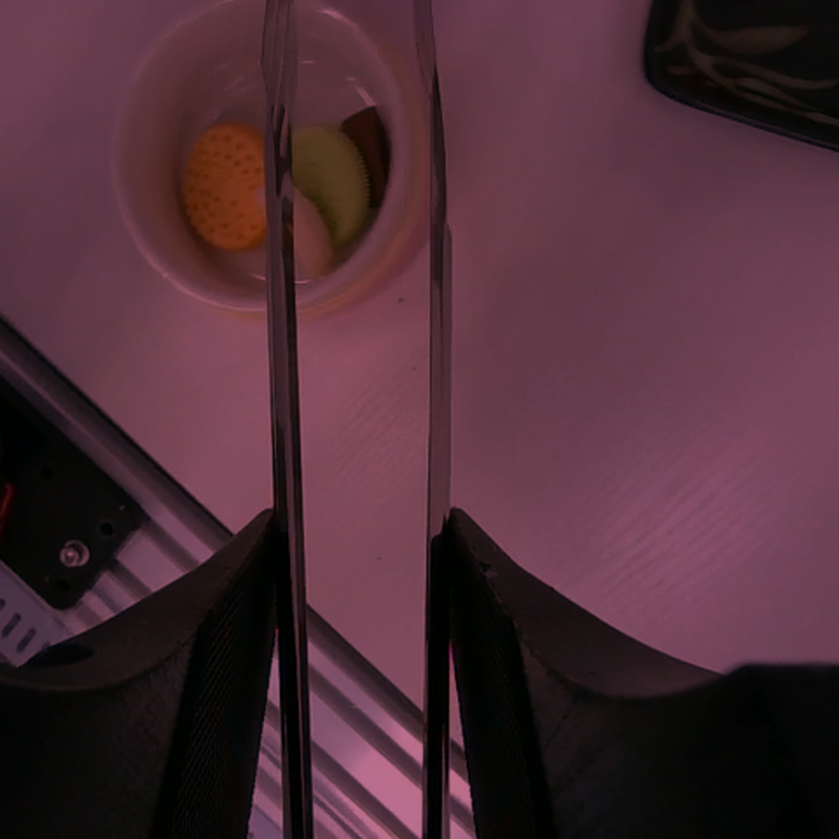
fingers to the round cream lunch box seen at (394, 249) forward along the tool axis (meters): 0.124
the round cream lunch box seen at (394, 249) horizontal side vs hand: right
